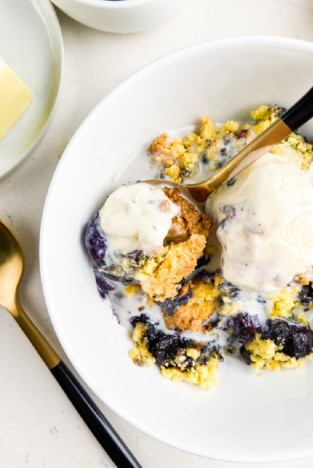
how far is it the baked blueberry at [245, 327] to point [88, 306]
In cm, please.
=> 6.5 cm.
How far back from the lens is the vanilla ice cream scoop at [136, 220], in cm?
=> 21.8 cm.
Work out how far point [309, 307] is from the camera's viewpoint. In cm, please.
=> 23.9 cm.
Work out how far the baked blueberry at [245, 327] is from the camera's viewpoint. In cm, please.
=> 23.1 cm.
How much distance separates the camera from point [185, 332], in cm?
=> 24.1 cm.
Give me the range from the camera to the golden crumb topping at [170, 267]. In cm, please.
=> 21.6 cm.
